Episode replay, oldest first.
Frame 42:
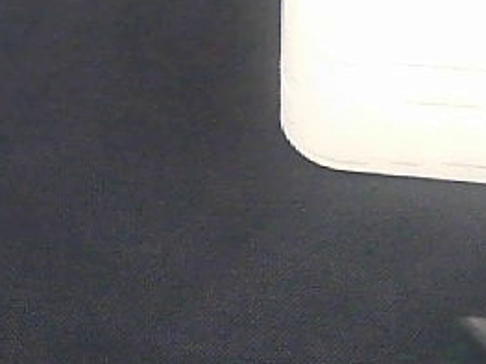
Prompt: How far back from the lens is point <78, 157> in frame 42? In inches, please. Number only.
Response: 17.3

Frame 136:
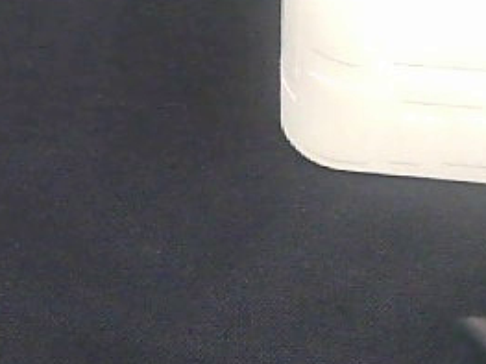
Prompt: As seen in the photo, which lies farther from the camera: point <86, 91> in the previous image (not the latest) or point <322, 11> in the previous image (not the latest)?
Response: point <86, 91> in the previous image (not the latest)

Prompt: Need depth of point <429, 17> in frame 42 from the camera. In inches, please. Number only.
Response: 13.8

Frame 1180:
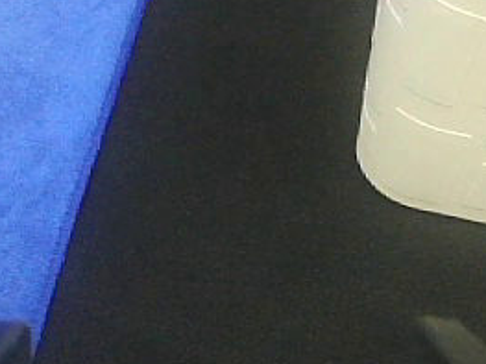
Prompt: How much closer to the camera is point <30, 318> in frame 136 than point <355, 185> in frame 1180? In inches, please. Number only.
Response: 2.4

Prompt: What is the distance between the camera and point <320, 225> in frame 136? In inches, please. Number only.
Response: 16.7

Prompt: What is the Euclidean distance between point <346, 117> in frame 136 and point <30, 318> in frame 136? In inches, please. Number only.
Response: 6.4

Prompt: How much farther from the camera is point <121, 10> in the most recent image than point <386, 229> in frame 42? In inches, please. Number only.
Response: 3.3

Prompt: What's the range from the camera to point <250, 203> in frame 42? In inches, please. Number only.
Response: 16.9

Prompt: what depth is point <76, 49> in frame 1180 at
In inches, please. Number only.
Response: 19.2

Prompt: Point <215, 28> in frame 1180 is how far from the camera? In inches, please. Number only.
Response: 20.0

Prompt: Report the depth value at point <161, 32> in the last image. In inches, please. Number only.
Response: 19.8

